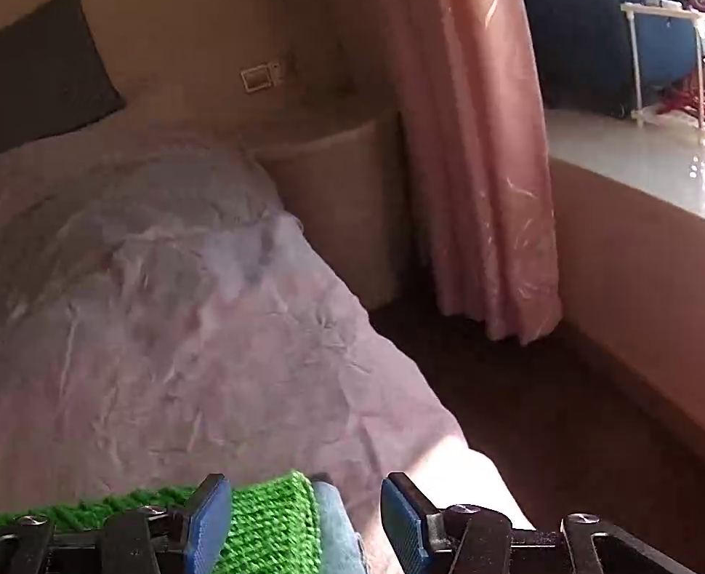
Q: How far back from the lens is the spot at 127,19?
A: 1.318m, roughly.
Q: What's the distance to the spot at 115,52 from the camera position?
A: Its depth is about 1.333m.
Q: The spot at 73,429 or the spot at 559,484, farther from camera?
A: It's the spot at 559,484.
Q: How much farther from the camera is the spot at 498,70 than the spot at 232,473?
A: It's 0.509m farther away.
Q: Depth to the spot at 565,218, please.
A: I'd say 1.060m.
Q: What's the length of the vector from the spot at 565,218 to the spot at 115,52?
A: About 1.238m.
